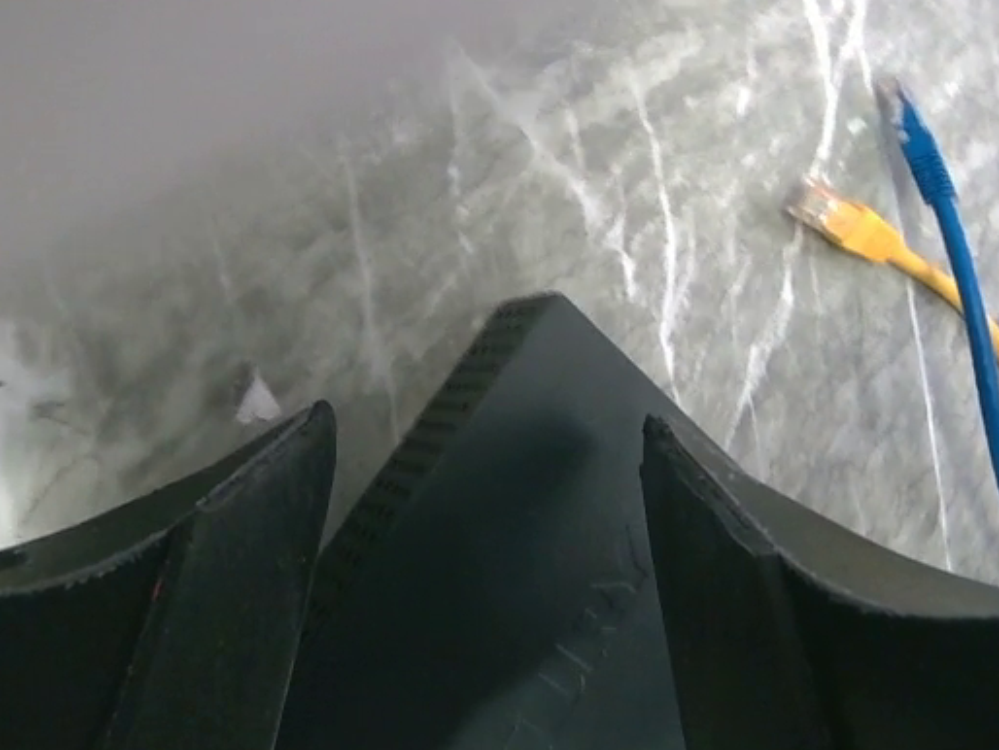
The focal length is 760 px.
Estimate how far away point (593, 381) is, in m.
0.158
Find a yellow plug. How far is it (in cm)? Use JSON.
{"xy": [840, 220], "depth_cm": 22.4}
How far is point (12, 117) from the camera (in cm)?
13.3
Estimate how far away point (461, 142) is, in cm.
17.6
